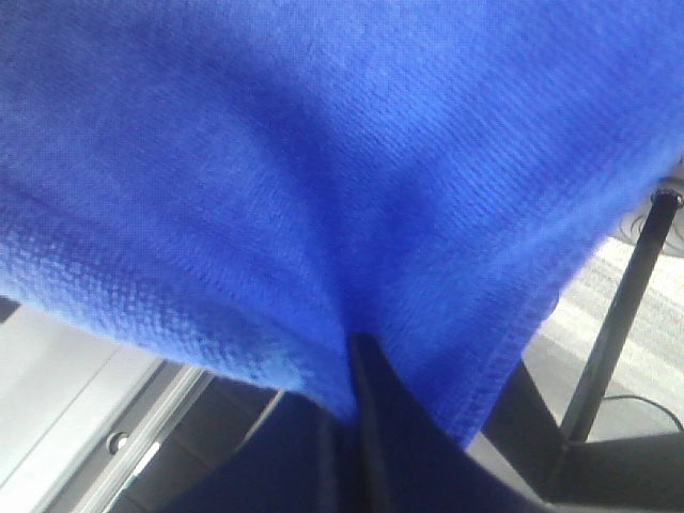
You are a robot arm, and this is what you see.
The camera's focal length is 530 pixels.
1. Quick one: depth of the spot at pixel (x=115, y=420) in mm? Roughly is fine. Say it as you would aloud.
three hundred fifty-eight millimetres
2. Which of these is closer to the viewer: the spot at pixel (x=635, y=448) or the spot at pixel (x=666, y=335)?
the spot at pixel (x=635, y=448)
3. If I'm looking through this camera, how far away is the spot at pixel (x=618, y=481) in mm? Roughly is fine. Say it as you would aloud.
one hundred eighty-six millimetres
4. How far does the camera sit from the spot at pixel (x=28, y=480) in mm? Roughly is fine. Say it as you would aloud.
three hundred sixteen millimetres
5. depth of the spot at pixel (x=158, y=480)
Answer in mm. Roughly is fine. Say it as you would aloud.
three hundred three millimetres
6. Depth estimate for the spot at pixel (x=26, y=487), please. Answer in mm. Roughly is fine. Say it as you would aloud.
three hundred fifteen millimetres
